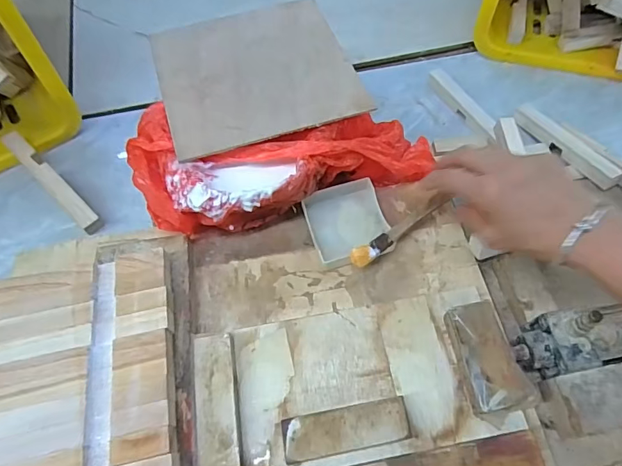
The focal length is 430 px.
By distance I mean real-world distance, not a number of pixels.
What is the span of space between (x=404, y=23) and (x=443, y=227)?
1.187 feet

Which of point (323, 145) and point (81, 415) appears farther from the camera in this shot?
point (323, 145)

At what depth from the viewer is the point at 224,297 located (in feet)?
1.267

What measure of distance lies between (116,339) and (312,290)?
160 millimetres

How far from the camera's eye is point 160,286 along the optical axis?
1.152 ft

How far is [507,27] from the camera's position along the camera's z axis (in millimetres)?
558

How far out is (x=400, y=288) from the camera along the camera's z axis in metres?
0.383

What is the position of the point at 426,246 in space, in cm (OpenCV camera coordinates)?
(10.9, 1.3, 40.1)

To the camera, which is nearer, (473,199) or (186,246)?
(473,199)

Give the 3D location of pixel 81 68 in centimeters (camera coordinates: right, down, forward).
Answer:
(-30.7, -22.0, 58.9)

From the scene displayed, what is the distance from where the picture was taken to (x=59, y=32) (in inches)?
24.26

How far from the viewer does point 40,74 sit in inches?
17.68

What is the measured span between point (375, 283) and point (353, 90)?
0.181 meters

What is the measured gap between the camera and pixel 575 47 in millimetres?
542

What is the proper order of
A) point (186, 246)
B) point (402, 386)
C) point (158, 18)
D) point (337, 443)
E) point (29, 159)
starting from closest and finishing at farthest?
point (337, 443)
point (402, 386)
point (186, 246)
point (29, 159)
point (158, 18)

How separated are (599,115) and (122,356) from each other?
587 mm

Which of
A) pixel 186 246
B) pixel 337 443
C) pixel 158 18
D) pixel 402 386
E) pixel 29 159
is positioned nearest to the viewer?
pixel 337 443

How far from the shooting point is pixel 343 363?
13.85 inches

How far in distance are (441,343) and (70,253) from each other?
344 mm

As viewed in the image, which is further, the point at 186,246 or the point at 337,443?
the point at 186,246

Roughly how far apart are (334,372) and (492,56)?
45.8 cm

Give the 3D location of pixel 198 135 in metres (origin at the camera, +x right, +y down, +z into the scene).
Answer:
(-0.097, -0.084, 0.377)

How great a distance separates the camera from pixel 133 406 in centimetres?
31.0
